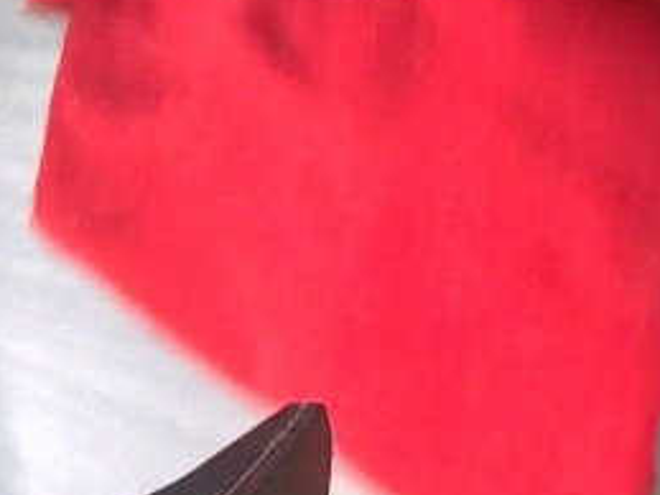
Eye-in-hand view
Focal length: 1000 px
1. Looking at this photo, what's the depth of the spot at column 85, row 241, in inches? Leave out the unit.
13.6
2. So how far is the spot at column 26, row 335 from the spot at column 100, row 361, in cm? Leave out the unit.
6.7
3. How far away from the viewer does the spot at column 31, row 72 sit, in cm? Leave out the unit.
41.0
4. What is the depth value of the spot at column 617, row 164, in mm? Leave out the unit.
183
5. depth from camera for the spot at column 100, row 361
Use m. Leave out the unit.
0.442
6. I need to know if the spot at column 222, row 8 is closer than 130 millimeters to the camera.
No.
